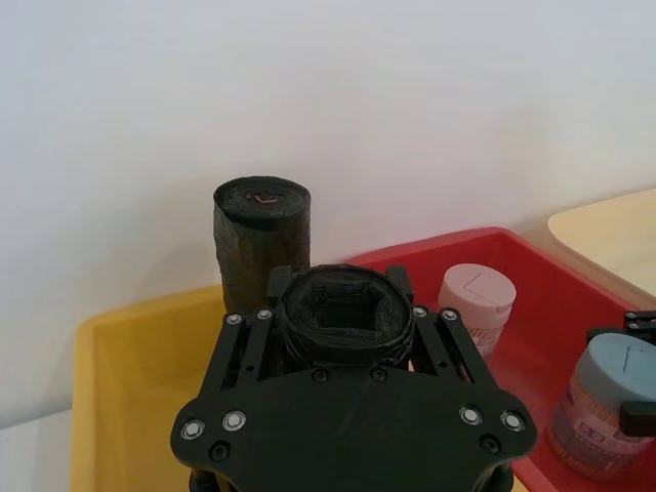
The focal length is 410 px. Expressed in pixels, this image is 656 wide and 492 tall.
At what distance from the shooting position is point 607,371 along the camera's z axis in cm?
23.2

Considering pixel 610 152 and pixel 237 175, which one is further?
pixel 610 152

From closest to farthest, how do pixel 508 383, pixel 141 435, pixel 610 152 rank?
pixel 141 435
pixel 508 383
pixel 610 152

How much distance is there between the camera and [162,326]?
280 millimetres

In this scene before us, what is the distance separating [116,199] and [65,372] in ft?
0.451

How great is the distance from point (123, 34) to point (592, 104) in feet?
1.374

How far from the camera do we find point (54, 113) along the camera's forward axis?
213 millimetres

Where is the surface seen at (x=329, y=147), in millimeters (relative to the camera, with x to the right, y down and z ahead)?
(2, -73, 292)

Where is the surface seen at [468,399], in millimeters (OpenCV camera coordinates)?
(38, 40, 107)

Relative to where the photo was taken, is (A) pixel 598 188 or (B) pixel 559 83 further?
(A) pixel 598 188

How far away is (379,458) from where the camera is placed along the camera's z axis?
92 millimetres

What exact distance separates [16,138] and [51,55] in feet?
0.157

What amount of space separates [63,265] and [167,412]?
119 mm

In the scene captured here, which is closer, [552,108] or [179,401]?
[179,401]

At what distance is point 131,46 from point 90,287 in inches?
6.02

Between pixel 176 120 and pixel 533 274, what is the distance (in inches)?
12.87

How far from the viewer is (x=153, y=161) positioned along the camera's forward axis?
0.246 meters

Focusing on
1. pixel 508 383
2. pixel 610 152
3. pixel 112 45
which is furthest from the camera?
pixel 610 152

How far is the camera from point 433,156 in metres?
0.330

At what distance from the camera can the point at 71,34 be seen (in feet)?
0.656

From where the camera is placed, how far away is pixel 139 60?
0.714ft

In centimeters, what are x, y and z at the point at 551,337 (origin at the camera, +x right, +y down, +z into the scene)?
(20.3, 8.1, 36.1)

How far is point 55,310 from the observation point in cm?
26.3
